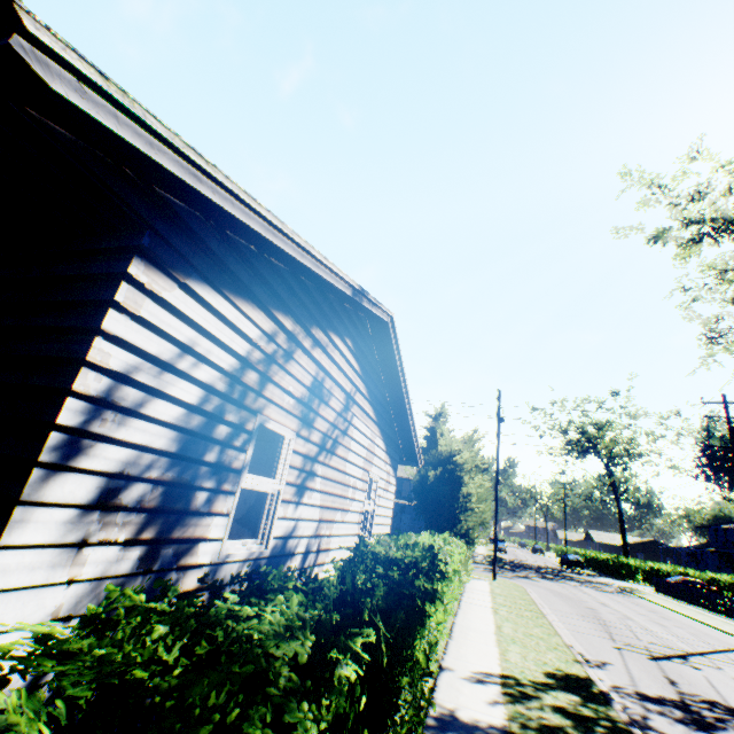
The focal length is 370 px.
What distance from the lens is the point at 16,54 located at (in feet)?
5.54

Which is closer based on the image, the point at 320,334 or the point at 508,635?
the point at 320,334

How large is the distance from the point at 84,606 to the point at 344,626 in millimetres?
1829

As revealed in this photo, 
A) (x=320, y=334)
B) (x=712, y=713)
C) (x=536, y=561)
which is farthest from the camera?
(x=536, y=561)

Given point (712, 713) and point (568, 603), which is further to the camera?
point (568, 603)

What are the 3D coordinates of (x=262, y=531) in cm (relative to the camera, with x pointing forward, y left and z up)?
(489, 140, -219)

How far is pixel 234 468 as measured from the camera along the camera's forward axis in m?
4.06

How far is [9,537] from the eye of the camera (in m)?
2.15

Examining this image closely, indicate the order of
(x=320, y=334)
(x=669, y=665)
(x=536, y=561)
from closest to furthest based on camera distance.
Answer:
(x=320, y=334)
(x=669, y=665)
(x=536, y=561)

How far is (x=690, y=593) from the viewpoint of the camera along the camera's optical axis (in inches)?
1072

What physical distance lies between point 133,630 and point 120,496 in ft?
4.65

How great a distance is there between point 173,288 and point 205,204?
0.79 metres

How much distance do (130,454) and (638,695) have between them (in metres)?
11.1

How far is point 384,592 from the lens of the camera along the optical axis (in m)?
3.73

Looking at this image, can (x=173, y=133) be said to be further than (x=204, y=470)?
No

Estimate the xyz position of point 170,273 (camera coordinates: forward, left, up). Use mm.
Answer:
(3145, 1685, 801)

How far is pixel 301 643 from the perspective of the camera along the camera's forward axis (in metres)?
2.04

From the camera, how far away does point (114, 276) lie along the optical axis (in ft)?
9.20

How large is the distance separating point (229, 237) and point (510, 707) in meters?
8.25

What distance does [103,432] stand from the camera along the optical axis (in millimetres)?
2650

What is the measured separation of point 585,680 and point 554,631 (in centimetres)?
448

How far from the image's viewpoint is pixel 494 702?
6.14 m

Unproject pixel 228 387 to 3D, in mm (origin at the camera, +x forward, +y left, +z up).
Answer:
(3916, 1475, -214)
